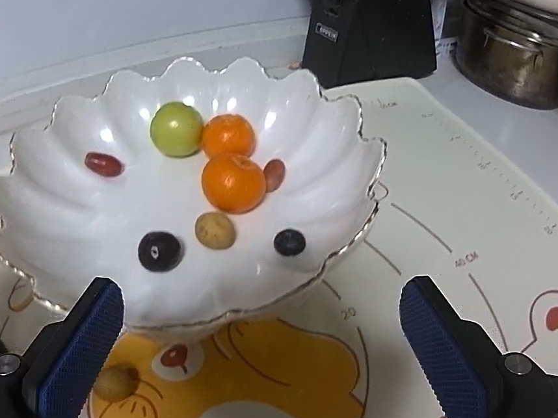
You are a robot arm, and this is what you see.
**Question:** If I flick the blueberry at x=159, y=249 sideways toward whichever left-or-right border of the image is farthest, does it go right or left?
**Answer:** Right.

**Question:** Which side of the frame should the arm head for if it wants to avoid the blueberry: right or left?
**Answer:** Right.

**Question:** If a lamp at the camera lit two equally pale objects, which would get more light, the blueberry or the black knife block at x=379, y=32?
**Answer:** The blueberry.

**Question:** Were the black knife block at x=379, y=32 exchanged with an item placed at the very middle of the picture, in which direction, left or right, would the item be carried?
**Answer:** Right.

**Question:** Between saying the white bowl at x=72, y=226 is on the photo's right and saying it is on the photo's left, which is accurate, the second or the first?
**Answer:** The second.

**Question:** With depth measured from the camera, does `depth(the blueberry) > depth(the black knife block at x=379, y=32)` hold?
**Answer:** No.

